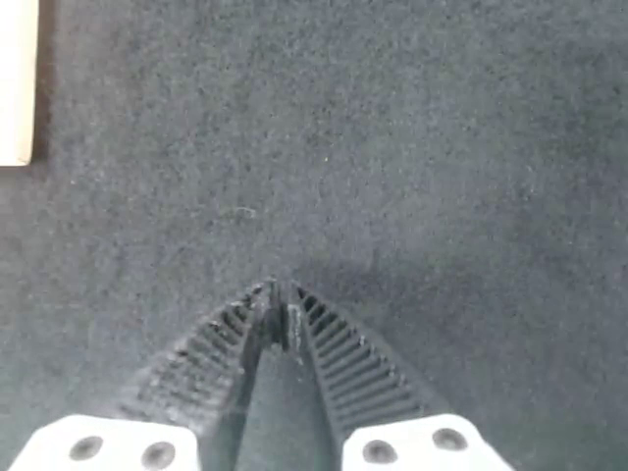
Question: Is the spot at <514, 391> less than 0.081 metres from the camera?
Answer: no

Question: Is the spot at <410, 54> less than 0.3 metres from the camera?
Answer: yes

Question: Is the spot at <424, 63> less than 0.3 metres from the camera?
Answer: yes

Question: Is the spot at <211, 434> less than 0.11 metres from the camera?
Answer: yes

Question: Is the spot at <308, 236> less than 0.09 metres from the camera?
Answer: no

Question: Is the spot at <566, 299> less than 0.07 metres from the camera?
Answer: no

